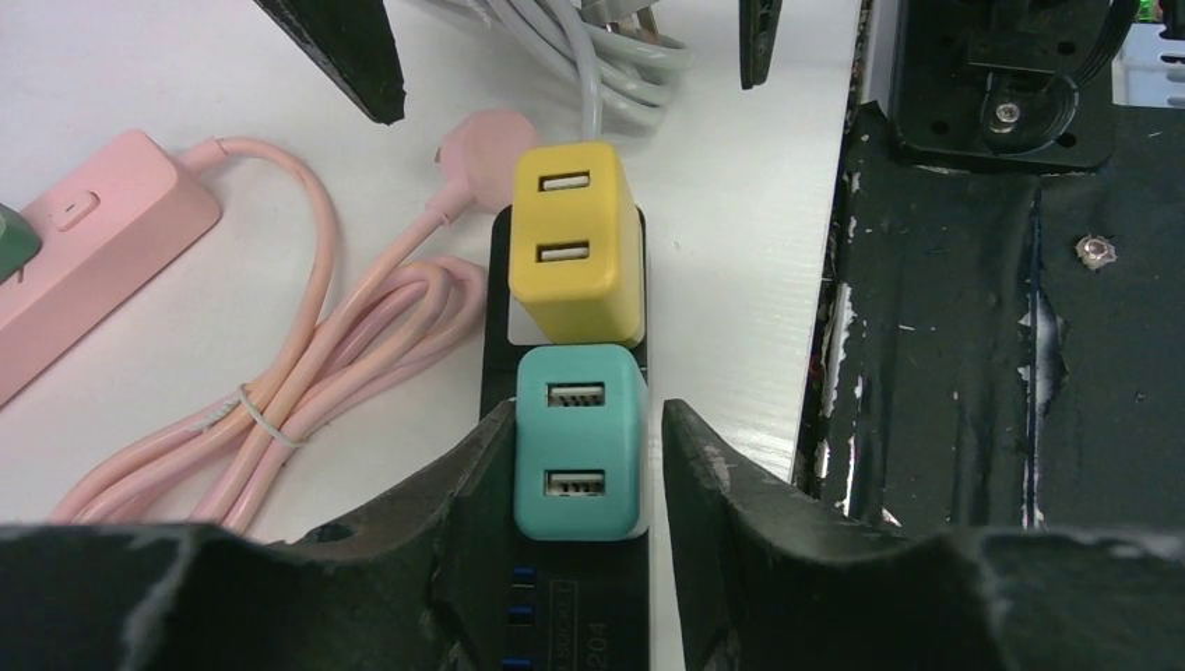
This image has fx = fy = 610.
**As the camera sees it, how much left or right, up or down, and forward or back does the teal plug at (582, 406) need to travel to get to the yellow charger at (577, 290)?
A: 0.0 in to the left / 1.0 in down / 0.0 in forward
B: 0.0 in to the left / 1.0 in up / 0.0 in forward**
B

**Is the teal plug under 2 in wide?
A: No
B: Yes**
B

